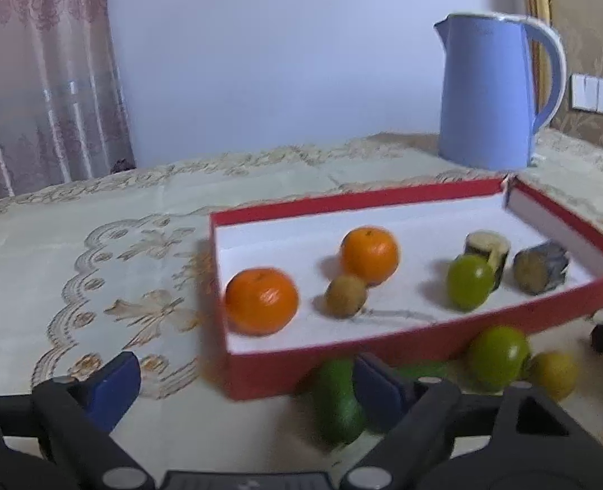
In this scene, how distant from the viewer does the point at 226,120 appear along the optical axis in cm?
122.4

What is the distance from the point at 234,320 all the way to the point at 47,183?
1009 millimetres

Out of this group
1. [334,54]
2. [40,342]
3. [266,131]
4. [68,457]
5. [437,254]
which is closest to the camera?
[68,457]

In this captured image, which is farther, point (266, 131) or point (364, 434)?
point (266, 131)

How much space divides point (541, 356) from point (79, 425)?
0.215 meters

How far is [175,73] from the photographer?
46.09 inches

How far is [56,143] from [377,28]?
962 millimetres

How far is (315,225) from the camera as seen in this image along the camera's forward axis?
37.4 centimetres

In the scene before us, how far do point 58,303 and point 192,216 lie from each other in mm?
181

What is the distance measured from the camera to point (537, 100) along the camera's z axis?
36.35 inches

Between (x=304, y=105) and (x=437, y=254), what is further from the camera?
(x=304, y=105)

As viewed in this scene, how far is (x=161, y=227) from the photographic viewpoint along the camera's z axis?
0.419m

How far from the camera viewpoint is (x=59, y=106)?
3.320ft

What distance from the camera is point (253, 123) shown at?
1.220 m

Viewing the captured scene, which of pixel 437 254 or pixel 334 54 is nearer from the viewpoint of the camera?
pixel 437 254

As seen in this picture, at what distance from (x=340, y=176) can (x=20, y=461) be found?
1.674 feet

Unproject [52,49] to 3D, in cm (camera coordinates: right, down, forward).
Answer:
(-69.2, -57.4, 94.7)

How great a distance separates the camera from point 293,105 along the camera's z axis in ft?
3.883

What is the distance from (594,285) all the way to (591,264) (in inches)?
3.45

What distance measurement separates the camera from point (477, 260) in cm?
26.2

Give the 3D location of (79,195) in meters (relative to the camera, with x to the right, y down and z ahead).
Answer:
(-0.313, -0.073, 0.532)

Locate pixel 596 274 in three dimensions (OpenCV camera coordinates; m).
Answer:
(0.258, 0.022, 0.296)

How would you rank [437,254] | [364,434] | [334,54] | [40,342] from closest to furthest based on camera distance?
[364,434]
[40,342]
[437,254]
[334,54]
